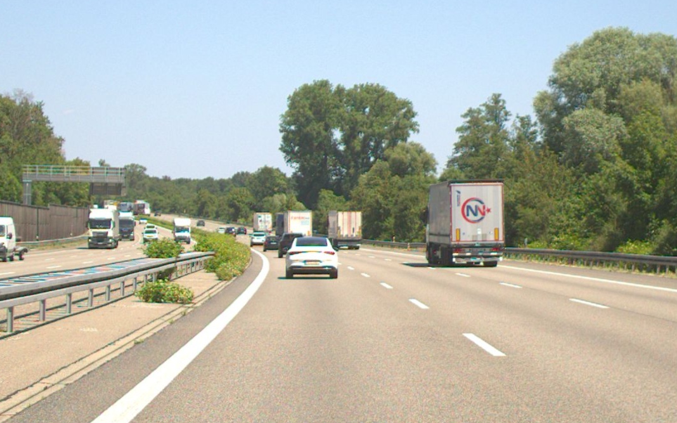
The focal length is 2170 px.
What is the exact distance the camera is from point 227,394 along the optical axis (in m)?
20.4

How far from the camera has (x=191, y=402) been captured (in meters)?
19.5

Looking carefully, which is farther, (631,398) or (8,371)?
(8,371)

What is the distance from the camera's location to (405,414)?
18.1 meters

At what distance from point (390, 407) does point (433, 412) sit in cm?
51

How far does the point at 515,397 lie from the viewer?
2003 cm

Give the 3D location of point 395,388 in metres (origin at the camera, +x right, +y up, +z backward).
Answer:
(0.56, -1.73, -21.31)

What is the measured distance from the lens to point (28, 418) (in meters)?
17.7

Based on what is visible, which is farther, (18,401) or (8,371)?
(8,371)

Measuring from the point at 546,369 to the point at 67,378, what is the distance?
5.31m

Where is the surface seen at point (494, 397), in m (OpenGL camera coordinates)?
(1.42, -1.69, -19.81)

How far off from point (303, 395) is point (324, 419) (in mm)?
2582

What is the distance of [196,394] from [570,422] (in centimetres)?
430

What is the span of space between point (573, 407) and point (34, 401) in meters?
4.86

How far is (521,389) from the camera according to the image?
817 inches

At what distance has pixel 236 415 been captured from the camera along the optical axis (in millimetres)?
18028

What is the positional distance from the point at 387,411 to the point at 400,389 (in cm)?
231

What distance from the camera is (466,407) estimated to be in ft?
62.3

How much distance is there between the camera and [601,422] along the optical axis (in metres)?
17.4

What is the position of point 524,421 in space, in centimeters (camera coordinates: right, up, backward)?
(150, -169, -1754)
